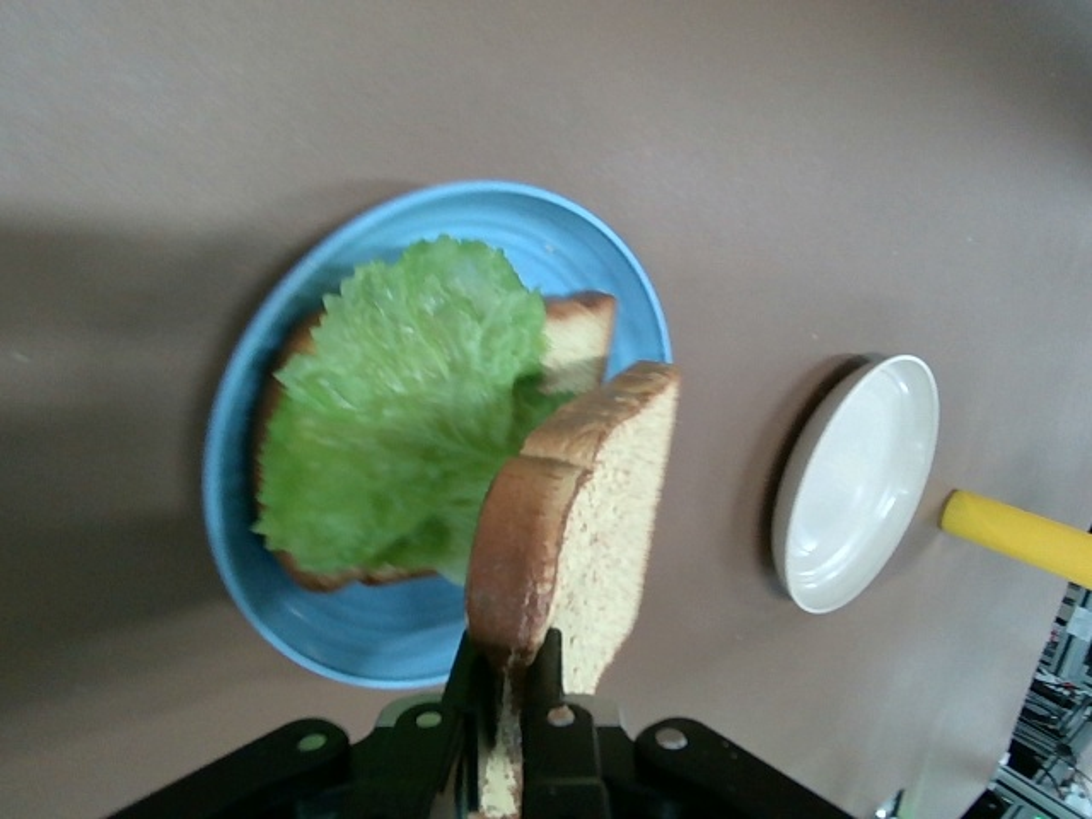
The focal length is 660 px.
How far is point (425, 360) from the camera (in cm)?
22.4
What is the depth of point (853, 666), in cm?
65.0
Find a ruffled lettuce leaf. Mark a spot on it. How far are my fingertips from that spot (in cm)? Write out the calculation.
Where the fingertips would meet: pixel (510, 666), depth ≈ 16.4 cm
Ruffled lettuce leaf: pixel (394, 420), depth ≈ 22.1 cm
Forward = object depth − fingertip depth = 22.1 − 16.4 = 5.7 cm
Right of the fingertips ≈ -4.2 cm
Down from the fingertips ≈ -6.1 cm
Straight-line distance = √(forward² + right² + down²) = √(5.7² + (-4.2)² + (-6.1)²) = 9.3 cm
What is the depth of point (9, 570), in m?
0.19
